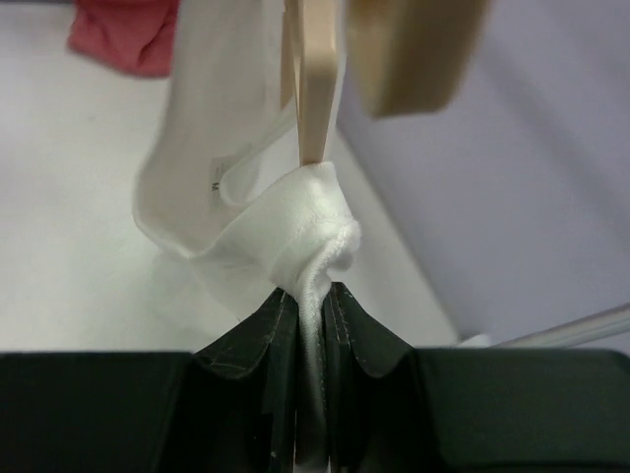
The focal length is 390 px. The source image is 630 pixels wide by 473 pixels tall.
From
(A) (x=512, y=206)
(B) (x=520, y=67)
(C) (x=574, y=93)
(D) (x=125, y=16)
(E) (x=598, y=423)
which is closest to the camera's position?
(E) (x=598, y=423)

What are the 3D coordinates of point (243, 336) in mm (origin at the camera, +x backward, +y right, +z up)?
(-88, -15, -23)

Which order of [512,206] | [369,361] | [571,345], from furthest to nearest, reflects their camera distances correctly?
[512,206], [571,345], [369,361]

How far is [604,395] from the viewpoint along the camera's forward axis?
3.1cm

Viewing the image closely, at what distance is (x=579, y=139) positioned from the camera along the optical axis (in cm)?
47.1

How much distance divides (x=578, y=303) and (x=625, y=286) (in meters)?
0.063

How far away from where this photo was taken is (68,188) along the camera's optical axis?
1.656 feet

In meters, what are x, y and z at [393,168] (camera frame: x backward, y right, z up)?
(-0.723, 0.152, 0.123)

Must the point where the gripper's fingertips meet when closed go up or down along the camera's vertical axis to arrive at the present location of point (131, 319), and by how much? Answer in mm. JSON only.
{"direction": "down", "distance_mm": 83}

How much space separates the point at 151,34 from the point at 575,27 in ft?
2.001

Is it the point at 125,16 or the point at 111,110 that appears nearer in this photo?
the point at 111,110

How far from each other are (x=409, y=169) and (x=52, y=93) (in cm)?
57.2

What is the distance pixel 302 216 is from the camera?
0.120 m

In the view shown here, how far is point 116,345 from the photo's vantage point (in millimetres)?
454

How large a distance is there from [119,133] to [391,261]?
481mm

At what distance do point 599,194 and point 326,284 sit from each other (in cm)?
50.3

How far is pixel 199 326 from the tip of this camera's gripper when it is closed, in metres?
0.395

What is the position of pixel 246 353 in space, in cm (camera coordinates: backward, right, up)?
(-7.8, -1.3, -2.4)

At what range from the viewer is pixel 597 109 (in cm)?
44.8

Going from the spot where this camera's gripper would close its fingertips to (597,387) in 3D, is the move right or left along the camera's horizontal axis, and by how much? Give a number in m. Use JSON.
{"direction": "right", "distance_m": 0.023}

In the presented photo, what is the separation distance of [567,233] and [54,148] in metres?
0.699

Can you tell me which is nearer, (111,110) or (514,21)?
(514,21)

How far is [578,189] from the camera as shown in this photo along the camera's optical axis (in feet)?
1.601

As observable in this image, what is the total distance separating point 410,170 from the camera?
0.691 metres

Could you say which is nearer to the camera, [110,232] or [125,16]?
[110,232]

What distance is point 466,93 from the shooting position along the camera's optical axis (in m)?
0.567

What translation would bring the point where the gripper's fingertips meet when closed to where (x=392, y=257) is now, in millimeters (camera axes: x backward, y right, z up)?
(-540, 143, -20)
